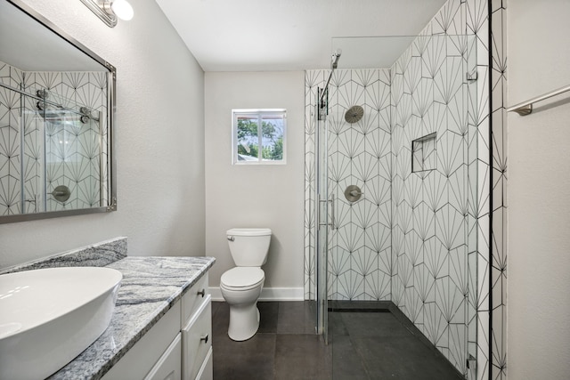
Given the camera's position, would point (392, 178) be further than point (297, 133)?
No

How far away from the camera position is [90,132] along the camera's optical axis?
103cm

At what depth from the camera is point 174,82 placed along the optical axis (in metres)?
1.82

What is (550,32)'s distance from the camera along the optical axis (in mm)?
1021

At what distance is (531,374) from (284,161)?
2.20 meters

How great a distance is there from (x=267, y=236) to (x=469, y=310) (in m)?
1.59

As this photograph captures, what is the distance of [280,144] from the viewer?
259 cm

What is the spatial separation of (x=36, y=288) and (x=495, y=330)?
2.00 metres

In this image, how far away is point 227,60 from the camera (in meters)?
2.28

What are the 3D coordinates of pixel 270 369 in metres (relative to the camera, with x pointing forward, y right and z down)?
(1.53, -0.10, 1.19)

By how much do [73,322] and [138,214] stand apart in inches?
41.9

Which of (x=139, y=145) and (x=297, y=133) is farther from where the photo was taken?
(x=297, y=133)

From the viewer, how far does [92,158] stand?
41.3 inches

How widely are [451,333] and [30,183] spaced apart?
86.7 inches

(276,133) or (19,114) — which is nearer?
(19,114)

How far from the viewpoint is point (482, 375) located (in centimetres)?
129

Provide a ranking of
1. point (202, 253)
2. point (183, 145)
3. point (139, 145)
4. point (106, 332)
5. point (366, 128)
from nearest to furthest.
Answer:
1. point (106, 332)
2. point (139, 145)
3. point (366, 128)
4. point (183, 145)
5. point (202, 253)

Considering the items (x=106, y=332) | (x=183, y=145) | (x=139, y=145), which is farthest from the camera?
(x=183, y=145)

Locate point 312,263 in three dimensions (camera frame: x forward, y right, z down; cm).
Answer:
(246, 29, 78)

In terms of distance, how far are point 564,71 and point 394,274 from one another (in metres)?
1.40

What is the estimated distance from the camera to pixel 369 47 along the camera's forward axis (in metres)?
1.63

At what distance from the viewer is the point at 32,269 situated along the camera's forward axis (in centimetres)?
77

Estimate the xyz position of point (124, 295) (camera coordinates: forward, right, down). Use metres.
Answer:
(0.76, -0.53, 0.35)
